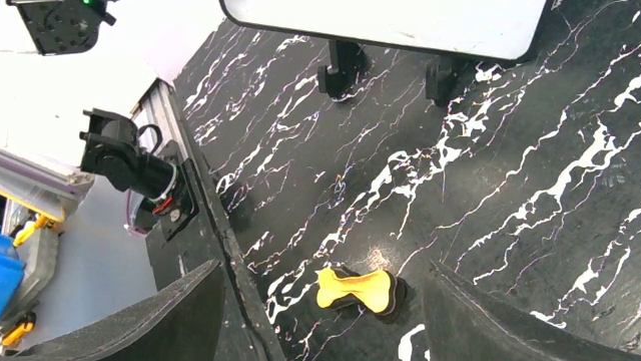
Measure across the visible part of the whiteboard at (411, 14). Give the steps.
True span ~ 27.7 cm
Opposite edges: (226, 14), (542, 14)
Apparent span = 542 - 226 = 316 px
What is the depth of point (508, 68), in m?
0.385
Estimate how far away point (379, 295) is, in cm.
35.3
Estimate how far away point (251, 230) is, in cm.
52.0
